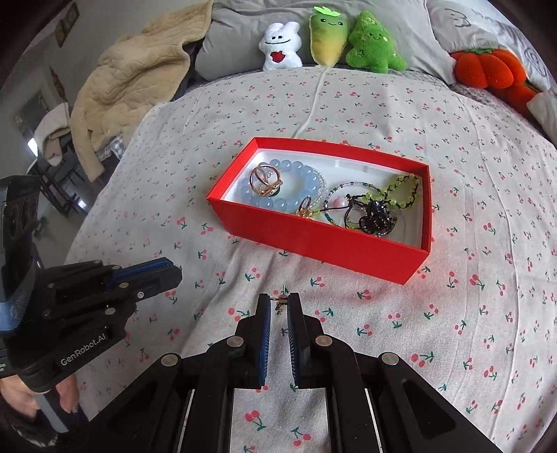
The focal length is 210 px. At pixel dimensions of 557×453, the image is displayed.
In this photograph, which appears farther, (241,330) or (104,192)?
(104,192)

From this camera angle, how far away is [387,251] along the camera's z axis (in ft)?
0.412

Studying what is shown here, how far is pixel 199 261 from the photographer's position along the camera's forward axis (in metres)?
0.201

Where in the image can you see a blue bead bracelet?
(299,174)

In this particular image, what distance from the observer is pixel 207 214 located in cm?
22.9

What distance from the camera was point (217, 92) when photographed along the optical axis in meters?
0.383

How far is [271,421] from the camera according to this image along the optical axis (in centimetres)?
11.6

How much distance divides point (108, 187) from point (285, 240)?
0.585 metres

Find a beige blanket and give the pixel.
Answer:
(139, 80)

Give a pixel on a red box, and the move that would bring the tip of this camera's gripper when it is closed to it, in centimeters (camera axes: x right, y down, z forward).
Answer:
(313,244), offset (2.4, -3.7, 3.2)

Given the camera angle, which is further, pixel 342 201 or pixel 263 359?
pixel 342 201

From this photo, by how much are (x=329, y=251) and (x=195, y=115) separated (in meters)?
0.445

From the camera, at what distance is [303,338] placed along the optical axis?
81 mm

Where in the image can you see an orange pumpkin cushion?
[487, 68]

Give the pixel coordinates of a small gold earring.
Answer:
(279, 302)

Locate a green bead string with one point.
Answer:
[400, 188]

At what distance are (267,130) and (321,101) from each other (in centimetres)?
11.4

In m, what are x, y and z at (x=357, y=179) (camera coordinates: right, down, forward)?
(0.068, -0.058, 0.174)

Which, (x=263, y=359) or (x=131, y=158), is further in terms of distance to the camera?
(x=131, y=158)

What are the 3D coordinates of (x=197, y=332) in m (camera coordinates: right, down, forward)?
(-0.071, 0.076, 0.166)

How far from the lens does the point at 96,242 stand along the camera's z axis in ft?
0.910

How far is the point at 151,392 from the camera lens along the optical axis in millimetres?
50
